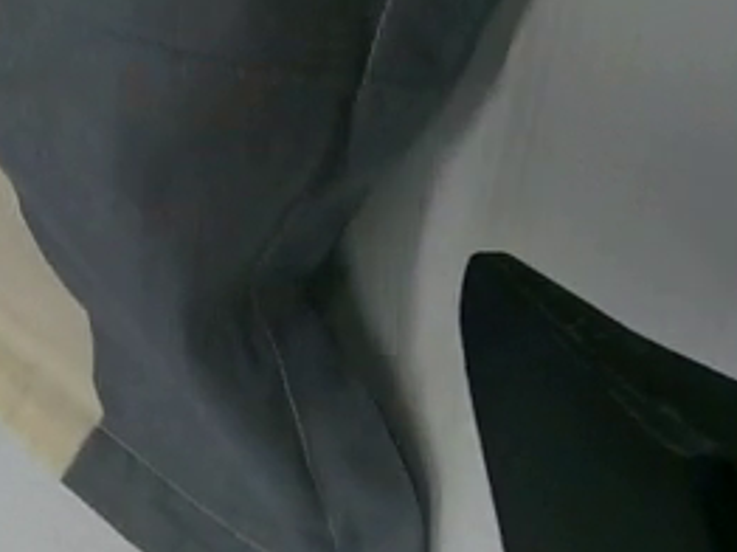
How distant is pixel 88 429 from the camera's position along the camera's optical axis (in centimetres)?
27.9

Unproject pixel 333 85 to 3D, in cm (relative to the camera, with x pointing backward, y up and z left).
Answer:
(-19.5, 3.5, 0.6)

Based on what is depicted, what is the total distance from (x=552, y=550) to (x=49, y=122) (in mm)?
120

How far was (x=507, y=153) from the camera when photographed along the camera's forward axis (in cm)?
22.3

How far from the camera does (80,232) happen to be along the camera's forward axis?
202 mm

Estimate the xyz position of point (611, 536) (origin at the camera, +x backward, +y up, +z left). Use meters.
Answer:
(-0.100, -0.022, -0.021)

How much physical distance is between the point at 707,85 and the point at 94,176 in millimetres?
109

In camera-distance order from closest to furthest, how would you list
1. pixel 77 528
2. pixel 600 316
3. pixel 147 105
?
pixel 600 316 → pixel 147 105 → pixel 77 528

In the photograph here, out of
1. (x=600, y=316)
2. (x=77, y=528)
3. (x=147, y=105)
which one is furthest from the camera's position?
(x=77, y=528)

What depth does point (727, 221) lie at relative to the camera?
0.200 metres

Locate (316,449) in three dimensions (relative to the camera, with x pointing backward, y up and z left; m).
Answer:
(-0.227, -0.034, 0.010)

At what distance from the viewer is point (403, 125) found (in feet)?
0.692

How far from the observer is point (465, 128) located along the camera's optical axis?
0.227 metres

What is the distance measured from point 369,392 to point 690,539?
0.553 feet

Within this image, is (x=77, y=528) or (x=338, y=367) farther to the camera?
(x=77, y=528)

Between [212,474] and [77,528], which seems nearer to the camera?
[212,474]

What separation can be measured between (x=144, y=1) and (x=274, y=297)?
0.066 meters

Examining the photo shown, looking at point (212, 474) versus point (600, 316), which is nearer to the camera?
point (600, 316)

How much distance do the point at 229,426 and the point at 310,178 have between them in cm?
5.3

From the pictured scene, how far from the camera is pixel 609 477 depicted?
10.0cm

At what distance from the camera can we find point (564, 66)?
0.214 metres

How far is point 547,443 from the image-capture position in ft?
0.384

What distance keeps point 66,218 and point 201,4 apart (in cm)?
5.0
